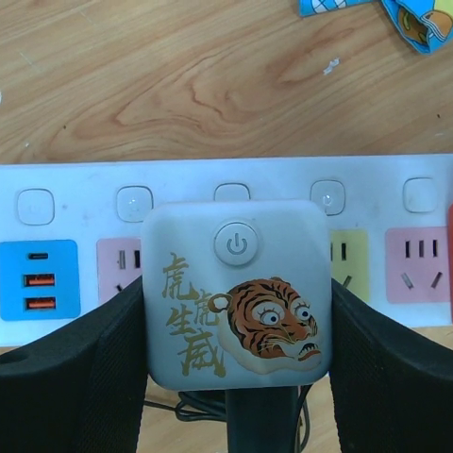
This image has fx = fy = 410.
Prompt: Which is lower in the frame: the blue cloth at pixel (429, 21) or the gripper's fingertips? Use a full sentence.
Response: In the frame, the gripper's fingertips appear lower than the blue cloth at pixel (429, 21).

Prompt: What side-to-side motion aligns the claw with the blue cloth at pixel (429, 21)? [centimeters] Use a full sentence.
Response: The horizontal offset in the image from the tool tip to the blue cloth at pixel (429, 21) is 8.4 cm right.

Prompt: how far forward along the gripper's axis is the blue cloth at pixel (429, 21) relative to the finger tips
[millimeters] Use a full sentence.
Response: The blue cloth at pixel (429, 21) lies ahead of the gripper tips, along the gripper axis, by 113 mm.

